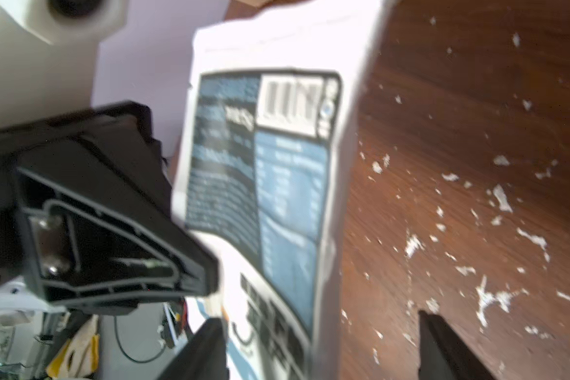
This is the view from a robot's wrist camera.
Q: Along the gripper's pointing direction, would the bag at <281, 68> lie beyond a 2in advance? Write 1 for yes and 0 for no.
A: 0
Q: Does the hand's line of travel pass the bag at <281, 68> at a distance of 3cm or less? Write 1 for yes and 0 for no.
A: 0
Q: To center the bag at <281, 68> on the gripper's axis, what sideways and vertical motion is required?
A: left 0.3in, then up 2.6in
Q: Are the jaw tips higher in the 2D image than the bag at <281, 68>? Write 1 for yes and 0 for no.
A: 0
